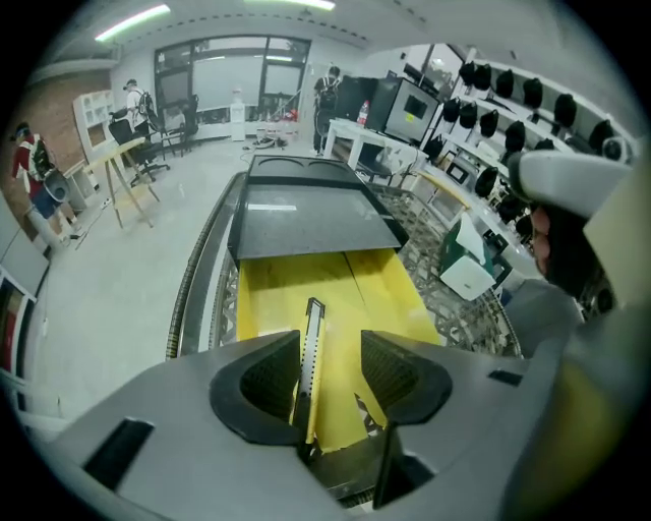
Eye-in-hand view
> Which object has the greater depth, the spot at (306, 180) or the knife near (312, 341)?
The spot at (306, 180)
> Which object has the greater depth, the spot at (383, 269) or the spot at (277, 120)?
The spot at (277, 120)
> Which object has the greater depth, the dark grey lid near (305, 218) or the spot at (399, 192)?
The spot at (399, 192)
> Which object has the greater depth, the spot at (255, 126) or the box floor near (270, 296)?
The spot at (255, 126)
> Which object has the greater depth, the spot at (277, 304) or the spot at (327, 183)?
The spot at (327, 183)
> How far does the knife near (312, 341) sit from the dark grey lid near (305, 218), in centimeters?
14.3 centimetres
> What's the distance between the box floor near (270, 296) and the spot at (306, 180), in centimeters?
18.6 centimetres
